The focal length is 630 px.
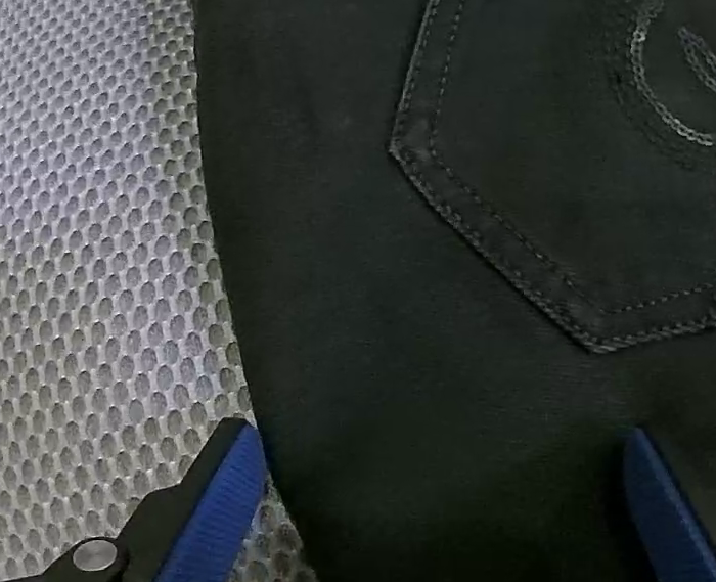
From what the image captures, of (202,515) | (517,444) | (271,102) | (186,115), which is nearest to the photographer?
(202,515)

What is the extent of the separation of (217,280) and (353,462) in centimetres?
5.3

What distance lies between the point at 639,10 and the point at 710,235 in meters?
0.061

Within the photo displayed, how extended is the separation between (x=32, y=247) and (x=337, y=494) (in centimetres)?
9.8

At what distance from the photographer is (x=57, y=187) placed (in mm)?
153

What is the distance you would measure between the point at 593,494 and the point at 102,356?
0.354 feet

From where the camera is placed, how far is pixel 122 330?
0.138 meters

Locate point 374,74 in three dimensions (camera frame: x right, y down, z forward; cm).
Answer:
(0.3, -4.8, 13.5)

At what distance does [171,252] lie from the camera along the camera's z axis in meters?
0.145

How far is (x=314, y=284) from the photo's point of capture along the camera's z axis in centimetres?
12.7

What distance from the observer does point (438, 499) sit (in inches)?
4.36

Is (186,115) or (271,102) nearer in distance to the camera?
(271,102)

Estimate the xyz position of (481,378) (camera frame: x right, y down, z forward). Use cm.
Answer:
(2.3, 1.7, 11.7)

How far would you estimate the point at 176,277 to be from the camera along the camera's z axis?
0.142 meters

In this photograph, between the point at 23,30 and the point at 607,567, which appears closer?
the point at 607,567

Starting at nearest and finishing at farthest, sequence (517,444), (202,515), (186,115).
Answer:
1. (202,515)
2. (517,444)
3. (186,115)

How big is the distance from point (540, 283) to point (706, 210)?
4.3 cm

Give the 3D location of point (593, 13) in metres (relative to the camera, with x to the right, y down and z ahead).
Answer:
(0.057, -0.068, 0.136)

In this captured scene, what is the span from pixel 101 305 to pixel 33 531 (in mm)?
56

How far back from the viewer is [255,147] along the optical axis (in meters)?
0.134

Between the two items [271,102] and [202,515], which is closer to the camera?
[202,515]

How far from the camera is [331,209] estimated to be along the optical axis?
0.426 feet

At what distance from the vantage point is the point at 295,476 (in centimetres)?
11.7
